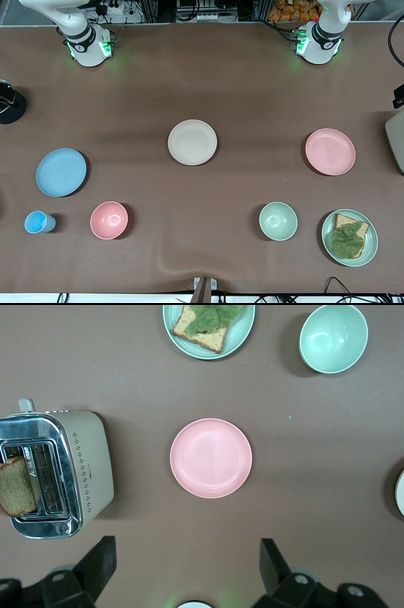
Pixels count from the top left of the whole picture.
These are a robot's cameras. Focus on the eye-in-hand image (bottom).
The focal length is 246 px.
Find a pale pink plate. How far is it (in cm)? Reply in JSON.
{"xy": [211, 458], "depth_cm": 61.2}
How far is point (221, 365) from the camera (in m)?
0.567
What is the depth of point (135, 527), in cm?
66.7
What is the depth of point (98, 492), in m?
0.547
